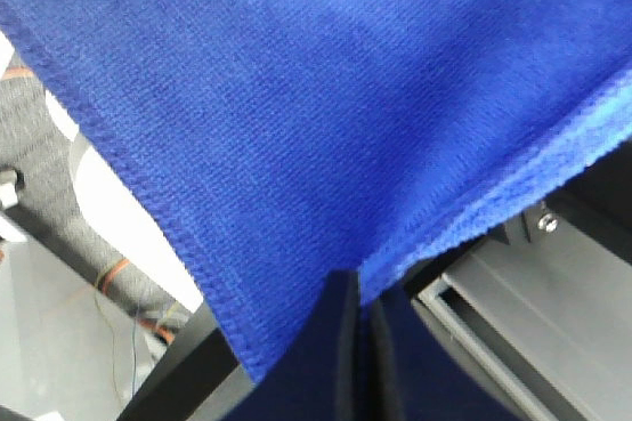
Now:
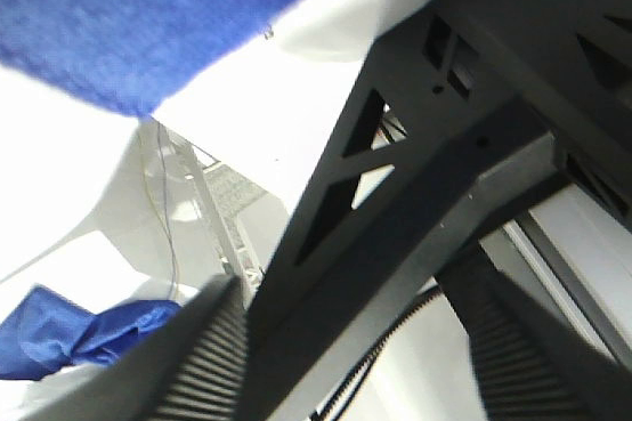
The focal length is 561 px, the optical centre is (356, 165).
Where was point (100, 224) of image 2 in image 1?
[60, 410]
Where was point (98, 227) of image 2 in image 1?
[57, 413]
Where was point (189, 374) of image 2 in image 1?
on the gripper
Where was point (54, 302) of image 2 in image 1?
out of view
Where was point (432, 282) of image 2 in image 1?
hidden
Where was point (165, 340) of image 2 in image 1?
on the gripper
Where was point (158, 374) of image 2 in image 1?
on the gripper
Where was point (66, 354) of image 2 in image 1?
out of view
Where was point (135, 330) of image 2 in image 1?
out of view
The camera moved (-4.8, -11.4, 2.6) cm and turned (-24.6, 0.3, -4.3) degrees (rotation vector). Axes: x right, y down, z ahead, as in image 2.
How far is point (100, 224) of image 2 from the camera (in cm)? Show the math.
In image 1: (60, 410)
Lens distortion: small
Corrected for the turn = (60, 410) rotated by (24.6, -0.3, 4.3) degrees = (71, 135)
Shift in y = 135 - 224 = -89 px
Pixels from centre = 135 - 165 = -30 px
Depth = (focal length · move down - pixels from centre · move ahead) / shift = (561 · (-11.4) - (-30) · 2.6) / (-89) = (-6395.4 - (-78)) / (-89) = -6317.4 / (-89) = 71.0 cm
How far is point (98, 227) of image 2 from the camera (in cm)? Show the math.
In image 1: (57, 413)
Lens distortion: small
Corrected for the turn = (57, 413) rotated by (24.6, -0.3, 4.3) degrees = (69, 137)
Shift in y = 137 - 227 = -90 px
Pixels from centre = 137 - 165 = -28 px
Depth = (focal length · move down - pixels from centre · move ahead) / shift = (561 · (-11.4) - (-28) · 2.6) / (-90) = (-6395.4 - (-72.8)) / (-90) = -6322.6 / (-90) = 70.3 cm
